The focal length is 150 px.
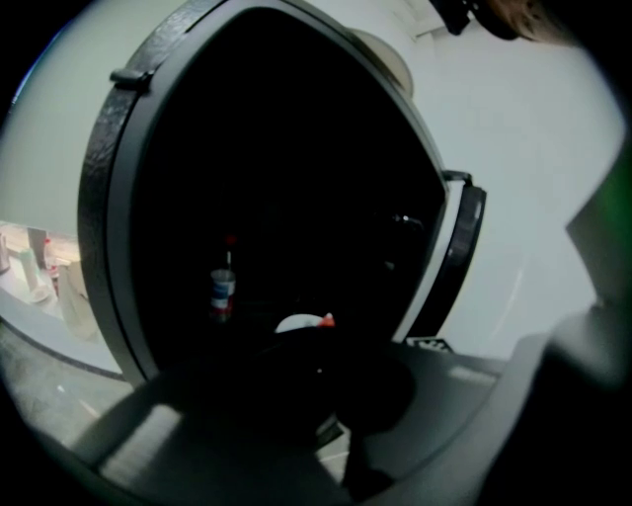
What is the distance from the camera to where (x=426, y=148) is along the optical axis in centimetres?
12.2

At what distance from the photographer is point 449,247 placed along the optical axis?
0.639 ft

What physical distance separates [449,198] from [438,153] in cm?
9.2

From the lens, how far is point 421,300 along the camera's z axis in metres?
0.223

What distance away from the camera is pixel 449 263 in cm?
19.3

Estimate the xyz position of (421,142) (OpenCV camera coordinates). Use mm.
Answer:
(108, -115, 115)

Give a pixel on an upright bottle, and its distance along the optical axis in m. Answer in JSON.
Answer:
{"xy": [223, 287], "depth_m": 0.290}

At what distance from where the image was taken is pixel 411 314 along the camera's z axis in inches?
8.96

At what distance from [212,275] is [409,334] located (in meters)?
0.411

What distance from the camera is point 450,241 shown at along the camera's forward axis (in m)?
0.194

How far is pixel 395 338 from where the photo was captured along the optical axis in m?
0.240

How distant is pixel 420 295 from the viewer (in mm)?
224

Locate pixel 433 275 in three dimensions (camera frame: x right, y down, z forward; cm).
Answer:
(19.5, 3.8, 21.4)
